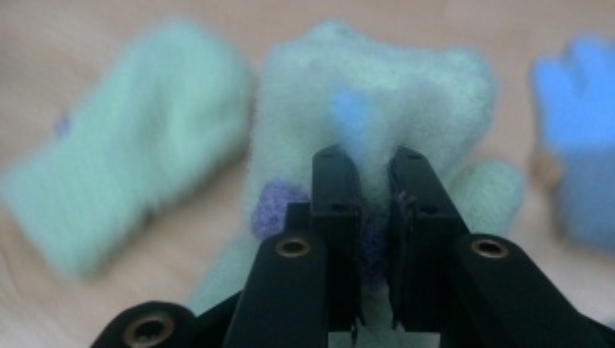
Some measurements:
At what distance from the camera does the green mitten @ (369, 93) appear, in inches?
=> Around 3.9 inches.
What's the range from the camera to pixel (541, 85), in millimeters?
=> Around 205 millimeters.
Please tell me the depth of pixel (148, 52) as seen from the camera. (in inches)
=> Around 7.6 inches.
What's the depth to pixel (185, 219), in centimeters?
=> Around 17.6 centimeters.
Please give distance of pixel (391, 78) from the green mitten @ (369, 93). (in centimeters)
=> Around 0.8 centimeters.
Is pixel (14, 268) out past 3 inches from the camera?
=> Yes.
